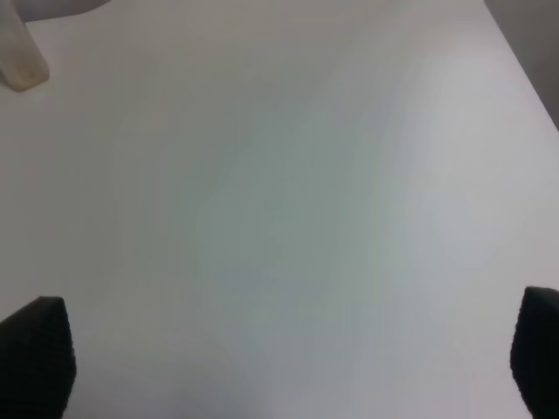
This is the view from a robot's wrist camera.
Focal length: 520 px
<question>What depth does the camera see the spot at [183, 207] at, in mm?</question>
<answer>Close to 404 millimetres.</answer>
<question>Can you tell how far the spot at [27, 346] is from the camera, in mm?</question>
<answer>Maybe 99 millimetres.</answer>
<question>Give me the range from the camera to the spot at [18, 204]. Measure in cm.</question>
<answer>About 41.8 centimetres from the camera.</answer>
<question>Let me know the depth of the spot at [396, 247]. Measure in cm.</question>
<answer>The camera is 36.7 centimetres from the spot at [396, 247].</answer>
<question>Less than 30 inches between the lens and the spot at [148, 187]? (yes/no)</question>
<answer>Yes</answer>
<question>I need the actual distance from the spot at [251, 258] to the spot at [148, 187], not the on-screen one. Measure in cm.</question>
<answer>11.2 centimetres or so.</answer>
